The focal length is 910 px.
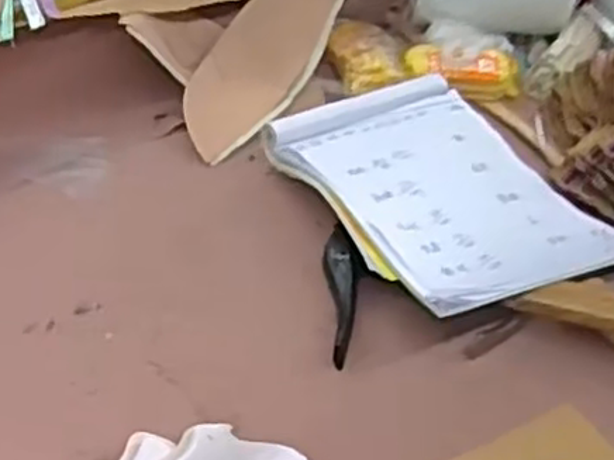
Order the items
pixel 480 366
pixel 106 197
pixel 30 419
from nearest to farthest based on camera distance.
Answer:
1. pixel 30 419
2. pixel 480 366
3. pixel 106 197

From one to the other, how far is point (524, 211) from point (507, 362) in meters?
0.10

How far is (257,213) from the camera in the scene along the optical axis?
612 millimetres

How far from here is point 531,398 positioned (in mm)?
535

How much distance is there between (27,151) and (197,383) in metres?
0.25

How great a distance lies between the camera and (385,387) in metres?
0.53

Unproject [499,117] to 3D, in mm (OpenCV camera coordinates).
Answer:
(137, -82, 715)

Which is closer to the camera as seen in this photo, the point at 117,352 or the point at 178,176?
the point at 117,352

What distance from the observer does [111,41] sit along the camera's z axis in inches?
25.99

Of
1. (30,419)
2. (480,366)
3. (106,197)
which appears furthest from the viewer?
(106,197)

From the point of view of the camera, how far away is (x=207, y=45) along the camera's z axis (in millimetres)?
713

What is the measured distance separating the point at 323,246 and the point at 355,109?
11.3 centimetres

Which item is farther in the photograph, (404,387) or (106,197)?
(106,197)

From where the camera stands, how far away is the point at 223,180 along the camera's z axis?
2.106ft

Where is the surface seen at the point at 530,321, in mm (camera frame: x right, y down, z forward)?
(128, 55, 565)

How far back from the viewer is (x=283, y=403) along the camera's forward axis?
513 mm

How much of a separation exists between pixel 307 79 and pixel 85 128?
171 millimetres

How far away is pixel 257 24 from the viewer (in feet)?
2.29

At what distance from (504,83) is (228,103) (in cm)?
20.6

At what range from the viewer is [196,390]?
0.51 m

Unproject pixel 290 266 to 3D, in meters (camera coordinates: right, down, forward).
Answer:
(-0.012, 0.023, 0.580)
